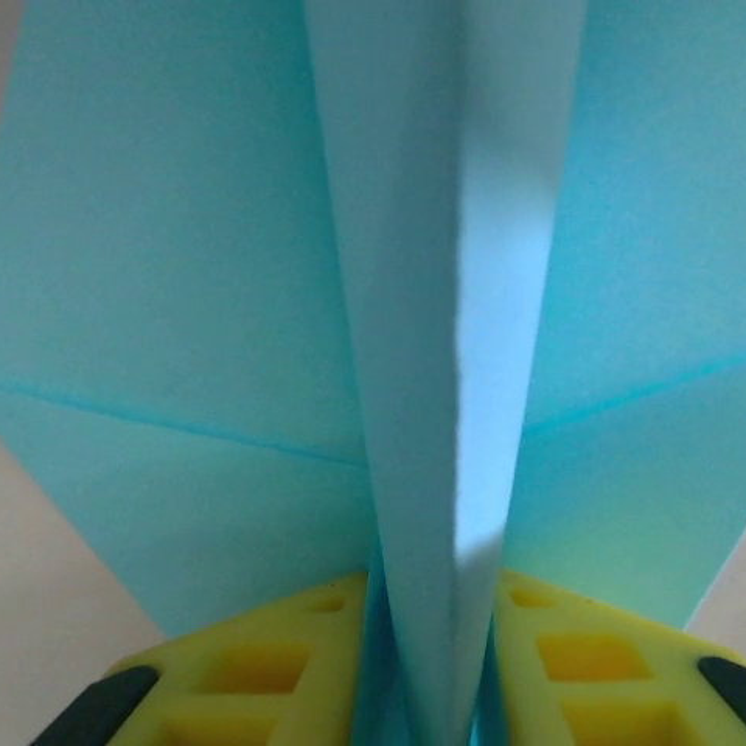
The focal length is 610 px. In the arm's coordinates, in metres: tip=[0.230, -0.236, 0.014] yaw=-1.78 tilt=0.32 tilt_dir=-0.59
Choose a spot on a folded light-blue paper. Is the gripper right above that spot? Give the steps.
Folded light-blue paper: at (199, 280)
Going straight down, the gripper lands at: (426, 599)
Gap right in the picture ≈ -0.031 m
Gap up in the picture ≈ 0.049 m
Picture right, in the arm's axes = (cos(yaw), sin(yaw)) = (cos(-1.78), sin(-1.78)) = (-0.208, -0.978)
Picture up, in the arm's axes = (-sin(yaw), cos(yaw)) = (0.978, -0.208)
Move = gap right × picture right + gap up × picture up = -0.031 × (-0.208, -0.978) + 0.049 × (0.978, -0.208) = (0.054, 0.020) m
Goal = tip + move = (0.230, -0.236) + (0.054, 0.020) = (0.284, -0.216) m
Distance to move = √(0.054² + 0.020²) = 0.058 m
Lined up (within 0.02 m)? 0.058 ≥ 0.02, so no
